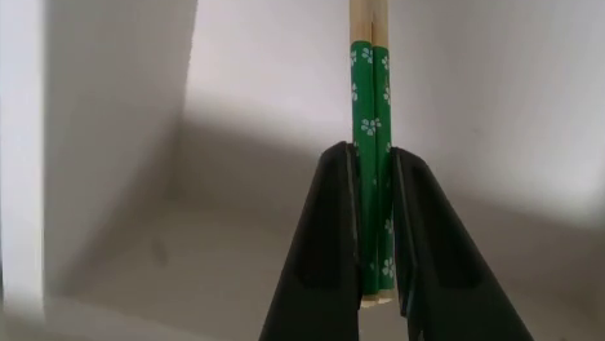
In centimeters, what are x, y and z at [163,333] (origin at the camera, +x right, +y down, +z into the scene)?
(-6.5, 7.7, 20.6)

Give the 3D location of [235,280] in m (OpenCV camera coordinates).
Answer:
(-0.038, 0.064, 0.251)

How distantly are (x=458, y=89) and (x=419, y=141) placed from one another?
43 millimetres

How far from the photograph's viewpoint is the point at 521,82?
26.5cm

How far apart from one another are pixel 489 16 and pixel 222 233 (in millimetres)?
225

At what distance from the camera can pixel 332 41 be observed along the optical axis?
0.910ft

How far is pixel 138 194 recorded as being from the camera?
0.276 metres

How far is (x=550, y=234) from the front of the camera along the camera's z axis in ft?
0.969

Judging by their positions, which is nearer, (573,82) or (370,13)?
(370,13)

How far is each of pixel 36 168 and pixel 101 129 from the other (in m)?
0.041

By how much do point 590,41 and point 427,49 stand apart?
10.1 centimetres

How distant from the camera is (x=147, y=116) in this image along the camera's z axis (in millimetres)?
266

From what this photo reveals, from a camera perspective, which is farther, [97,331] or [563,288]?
[563,288]

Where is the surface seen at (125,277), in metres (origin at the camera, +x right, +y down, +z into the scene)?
(-0.093, 0.057, 0.234)

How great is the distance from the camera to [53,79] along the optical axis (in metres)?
0.186

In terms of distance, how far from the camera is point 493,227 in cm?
30.2

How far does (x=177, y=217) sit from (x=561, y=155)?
26.9 centimetres

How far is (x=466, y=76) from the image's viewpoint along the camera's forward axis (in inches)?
10.65

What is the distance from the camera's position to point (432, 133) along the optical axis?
28.6cm

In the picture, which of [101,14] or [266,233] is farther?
[266,233]

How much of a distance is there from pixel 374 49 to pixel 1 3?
14.1cm
